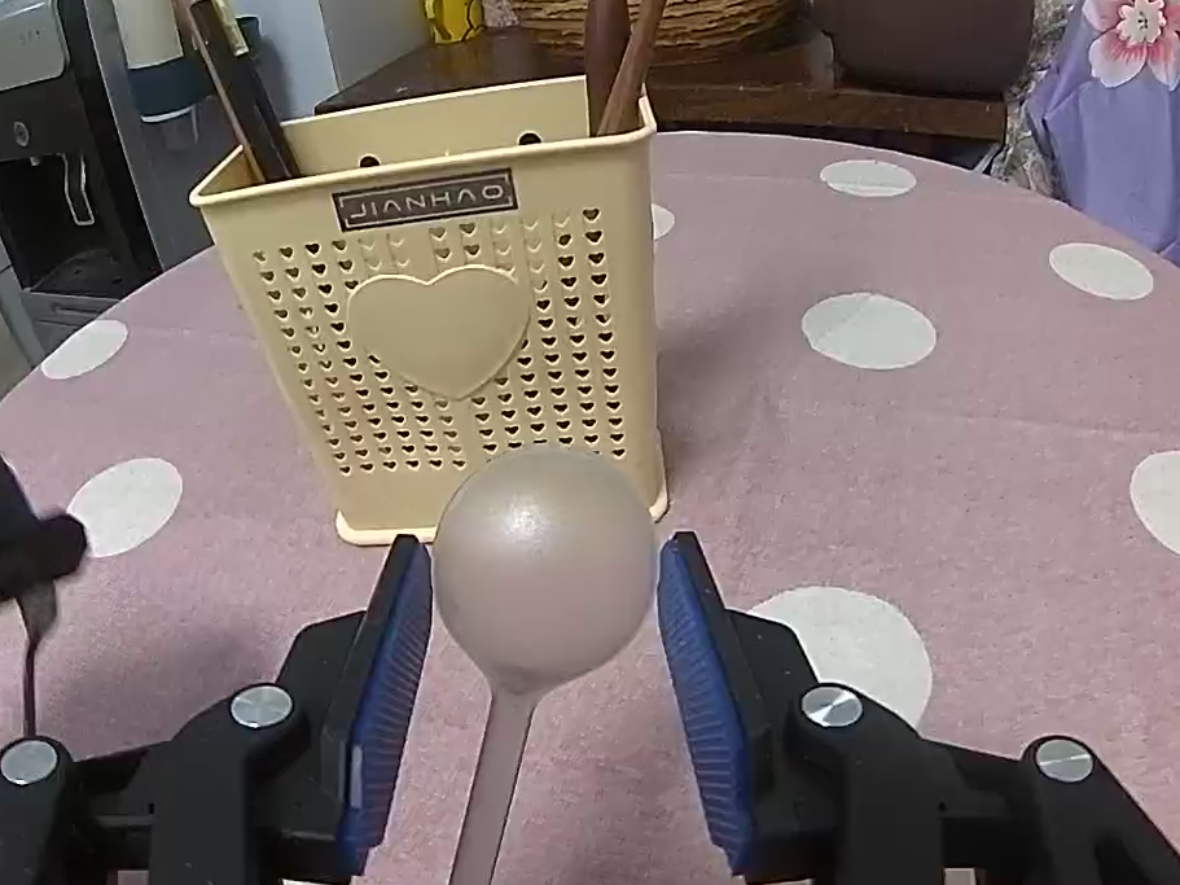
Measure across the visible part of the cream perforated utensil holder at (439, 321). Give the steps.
Physical span ≈ 12.9 cm
Edges: (256, 332), (652, 292)
Span in pixels = √((652 − 256)² + (332 − 292)²) = 398 px
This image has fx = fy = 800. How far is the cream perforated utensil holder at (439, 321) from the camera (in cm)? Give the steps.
Distance from the camera = focal length × physical span / span in pixels = 800 × 12.9 / 398 = 25.9 cm
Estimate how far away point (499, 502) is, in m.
0.130
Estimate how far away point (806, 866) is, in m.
0.063
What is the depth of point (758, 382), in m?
0.362
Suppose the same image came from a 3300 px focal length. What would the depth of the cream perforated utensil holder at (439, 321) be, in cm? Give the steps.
Distance from the camera = focal length × physical span / span in pixels = 3300 × 12.9 / 398 = 107.0 cm
